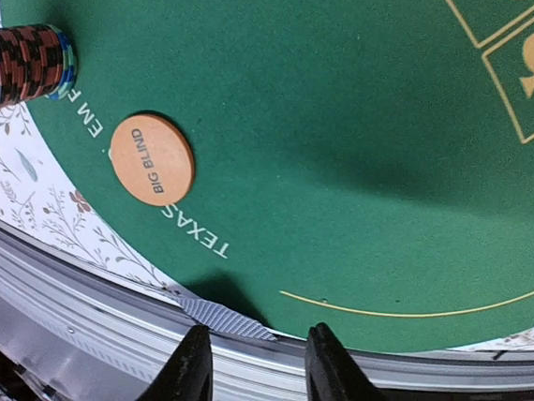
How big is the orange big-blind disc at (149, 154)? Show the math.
Actual span ≈ 4.7 cm
Endpoints: (131, 117), (174, 203)
Apparent span = √((174 - 131)² + (203 - 117)²) = 96 px
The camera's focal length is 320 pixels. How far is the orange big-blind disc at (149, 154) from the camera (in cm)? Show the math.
Depth = focal length × actual span / apparent span = 320 × 4.7 / 96 = 15.7 cm
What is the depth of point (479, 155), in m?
0.11
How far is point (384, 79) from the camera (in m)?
0.11
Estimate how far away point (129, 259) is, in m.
0.20
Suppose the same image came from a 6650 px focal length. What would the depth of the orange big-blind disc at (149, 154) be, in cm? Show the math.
Depth = focal length × actual span / apparent span = 6650 × 4.7 / 96 = 325.6 cm
